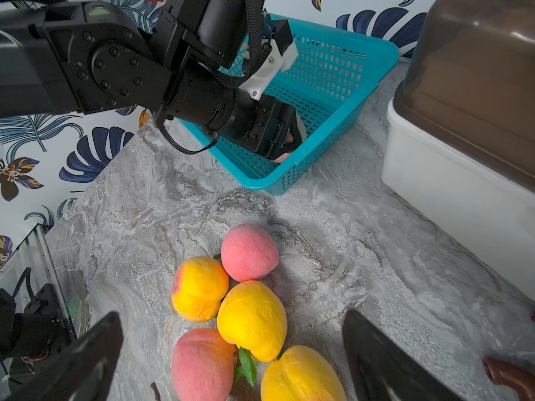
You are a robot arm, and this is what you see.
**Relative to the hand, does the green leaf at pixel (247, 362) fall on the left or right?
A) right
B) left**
A)

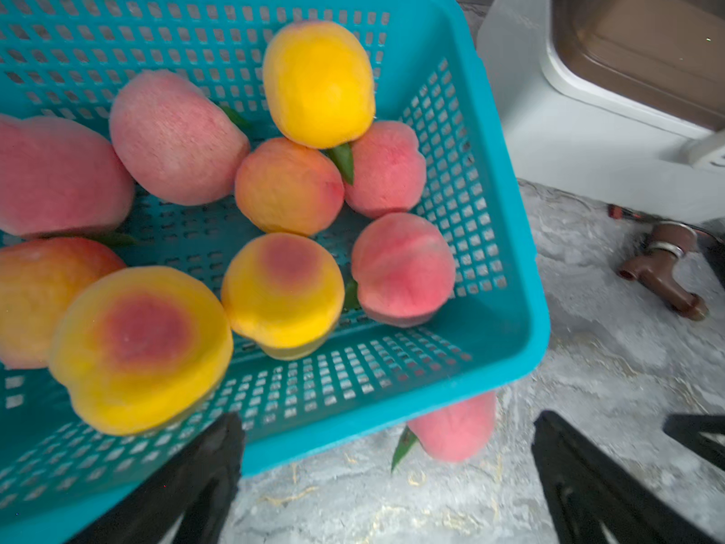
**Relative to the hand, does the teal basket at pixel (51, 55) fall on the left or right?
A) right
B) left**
B)

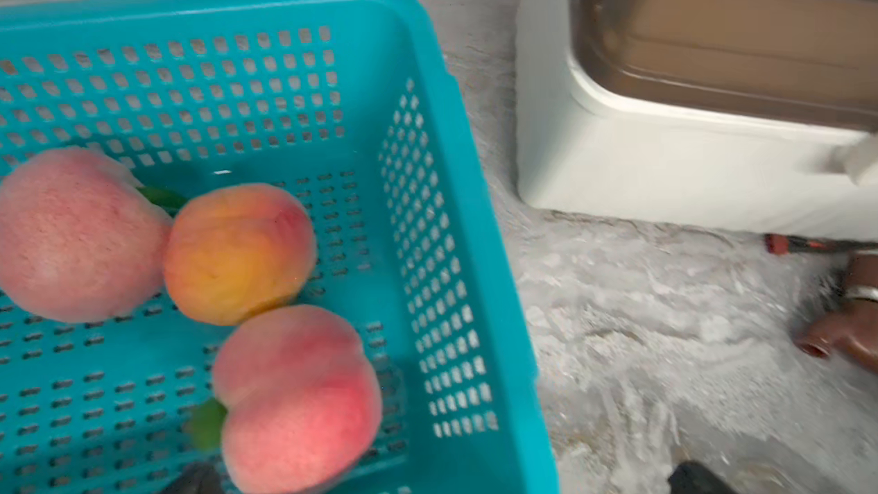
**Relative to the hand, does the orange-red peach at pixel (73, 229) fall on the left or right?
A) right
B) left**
B)

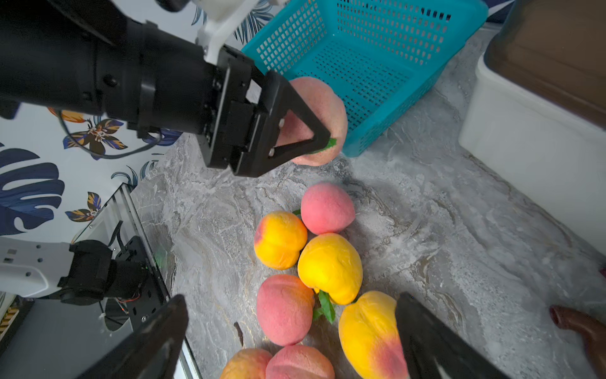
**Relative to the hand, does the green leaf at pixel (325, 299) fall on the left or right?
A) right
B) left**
A)

